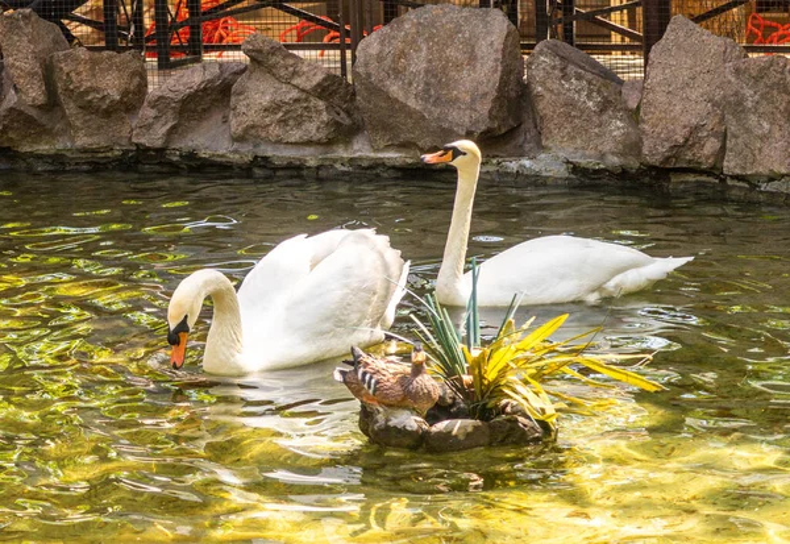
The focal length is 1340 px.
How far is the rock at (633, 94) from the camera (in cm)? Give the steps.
Edges: (635, 79), (630, 110)
Real span: about 23.9 cm
Span in pixels = sqrt((635 - 630)^2 + (110 - 79)^2) = 31 px
Distance = focal length * real span / span in pixels = 1340 * 23.9 / 31 = 1033.1 cm
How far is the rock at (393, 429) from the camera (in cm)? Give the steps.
Edges: (358, 420), (427, 432)
Real span: about 24.6 cm
Span in pixels = sqrt((427 - 358)^2 + (432 - 420)^2) = 70 px
Distance = focal length * real span / span in pixels = 1340 * 24.6 / 70 = 470.9 cm
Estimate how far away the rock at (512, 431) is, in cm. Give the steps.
Edges: (489, 432), (542, 430)
Real span: about 19.2 cm
Span in pixels = sqrt((542 - 489)^2 + (432 - 430)^2) = 53 px
Distance = focal length * real span / span in pixels = 1340 * 19.2 / 53 = 485.4 cm
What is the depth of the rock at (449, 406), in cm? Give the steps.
Edges: (425, 415), (469, 415)
Real span: about 15.7 cm
Span in pixels = 469 - 425 = 44 px
Distance = focal length * real span / span in pixels = 1340 * 15.7 / 44 = 478.1 cm
